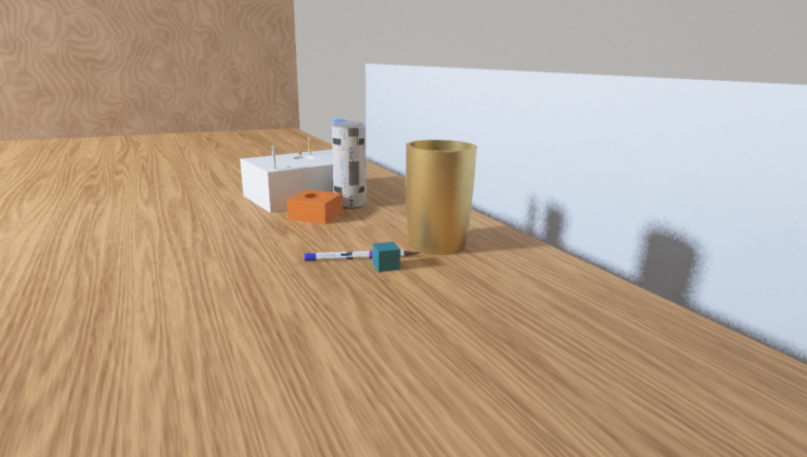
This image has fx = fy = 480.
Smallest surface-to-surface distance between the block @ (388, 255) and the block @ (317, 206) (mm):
160
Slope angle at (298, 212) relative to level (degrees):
90
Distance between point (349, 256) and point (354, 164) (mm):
218
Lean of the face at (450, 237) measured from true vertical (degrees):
5
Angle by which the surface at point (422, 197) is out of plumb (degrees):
2
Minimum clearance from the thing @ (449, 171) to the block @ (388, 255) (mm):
42
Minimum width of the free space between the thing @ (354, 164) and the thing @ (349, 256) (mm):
197
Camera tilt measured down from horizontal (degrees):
19
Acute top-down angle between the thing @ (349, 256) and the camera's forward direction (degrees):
81
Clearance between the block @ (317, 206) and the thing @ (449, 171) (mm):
133
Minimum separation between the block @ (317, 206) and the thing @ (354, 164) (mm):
13
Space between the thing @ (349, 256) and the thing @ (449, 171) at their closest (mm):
10
